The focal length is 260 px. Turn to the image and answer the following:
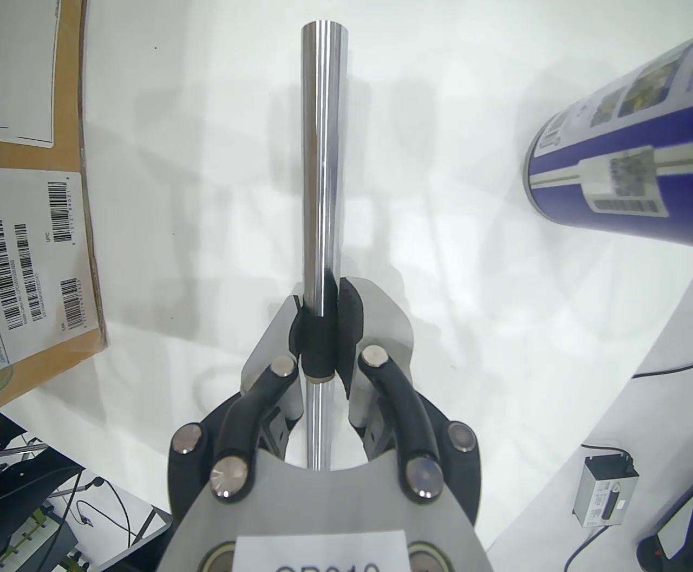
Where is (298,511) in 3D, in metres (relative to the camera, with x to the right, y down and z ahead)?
(-0.009, 0.052, 0.060)

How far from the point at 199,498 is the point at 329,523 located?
0.031m

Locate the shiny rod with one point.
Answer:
(321, 135)

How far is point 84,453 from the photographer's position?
260 mm

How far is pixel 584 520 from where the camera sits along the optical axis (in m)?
0.666

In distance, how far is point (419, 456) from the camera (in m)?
0.064

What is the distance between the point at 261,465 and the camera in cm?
6.7

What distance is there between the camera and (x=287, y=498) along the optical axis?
62 mm

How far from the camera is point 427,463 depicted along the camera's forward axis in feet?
0.206

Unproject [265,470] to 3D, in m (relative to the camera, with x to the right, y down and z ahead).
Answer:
(-0.018, 0.047, 0.066)

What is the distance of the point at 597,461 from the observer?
0.679 m

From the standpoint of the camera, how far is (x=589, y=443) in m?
0.687
